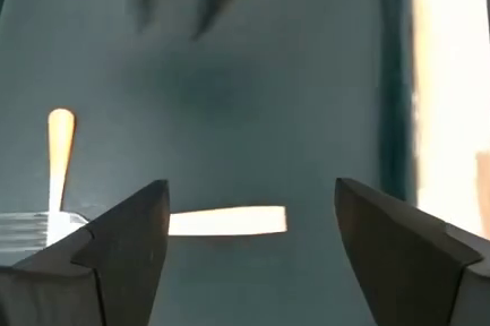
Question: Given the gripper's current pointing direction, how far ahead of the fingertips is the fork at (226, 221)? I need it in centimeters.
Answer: 13.0

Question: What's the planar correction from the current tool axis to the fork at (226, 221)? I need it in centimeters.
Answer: left 0.4 / down 9.6

